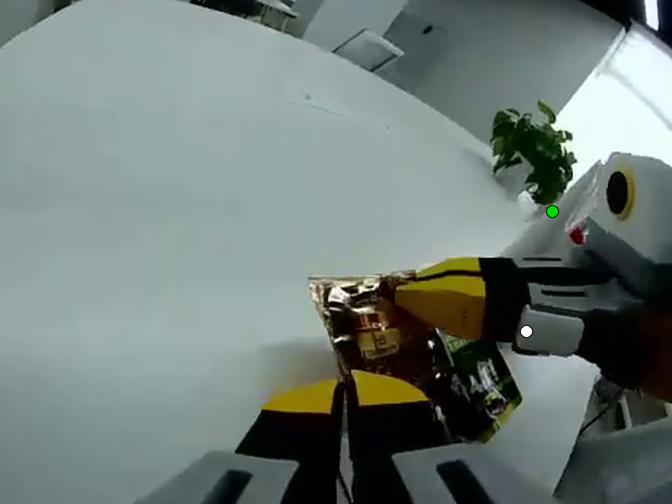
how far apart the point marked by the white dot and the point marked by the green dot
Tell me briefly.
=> Around 6.2 in, point to point.
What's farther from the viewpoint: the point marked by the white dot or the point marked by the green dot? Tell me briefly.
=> The point marked by the green dot is the more distant one.
